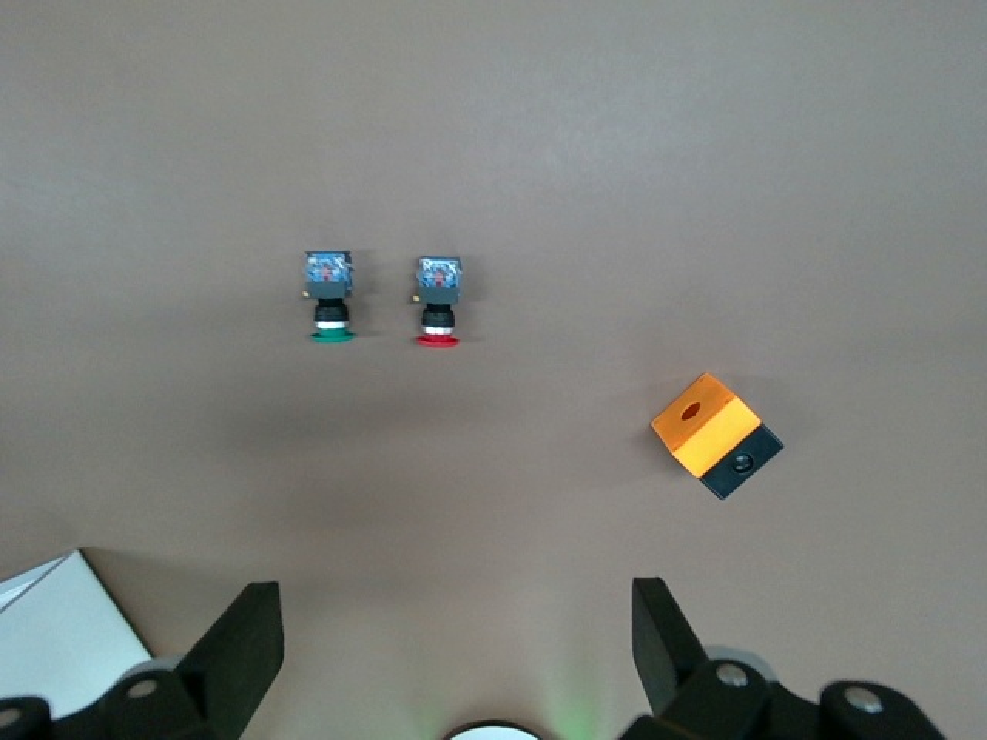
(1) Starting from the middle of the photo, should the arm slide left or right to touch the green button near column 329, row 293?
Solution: Left
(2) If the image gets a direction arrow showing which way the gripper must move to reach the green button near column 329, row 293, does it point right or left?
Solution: Left
